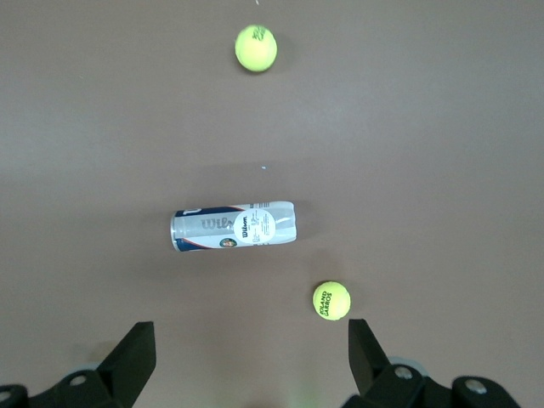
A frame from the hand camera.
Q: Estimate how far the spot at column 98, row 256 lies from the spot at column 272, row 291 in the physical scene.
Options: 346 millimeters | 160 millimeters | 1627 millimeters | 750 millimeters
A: 346 millimeters
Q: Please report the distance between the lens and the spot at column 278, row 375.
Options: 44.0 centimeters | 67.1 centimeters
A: 67.1 centimeters
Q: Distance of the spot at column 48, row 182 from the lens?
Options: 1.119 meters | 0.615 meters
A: 0.615 meters
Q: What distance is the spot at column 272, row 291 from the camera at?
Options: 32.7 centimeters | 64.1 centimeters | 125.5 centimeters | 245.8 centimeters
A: 64.1 centimeters
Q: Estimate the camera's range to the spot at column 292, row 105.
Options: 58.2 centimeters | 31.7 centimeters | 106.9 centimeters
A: 58.2 centimeters
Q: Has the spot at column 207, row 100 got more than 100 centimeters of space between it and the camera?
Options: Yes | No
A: No
